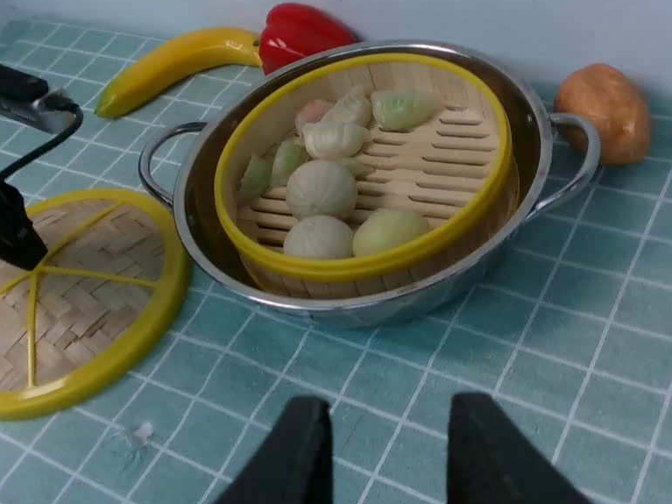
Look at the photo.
| pixel [117, 224]/pixel [440, 198] closer to camera | pixel [440, 198] |
| nearer item, pixel [467, 478] vs pixel [290, 348] | pixel [467, 478] |
| farther from lens, pixel [640, 309] or pixel [365, 108] | pixel [365, 108] |
| estimated depth of pixel [181, 174] | 608 mm |
| pixel [440, 198]–pixel [181, 174] distance | 197 mm |
| distance between pixel [290, 348] and pixel [117, 224] | 200 mm |
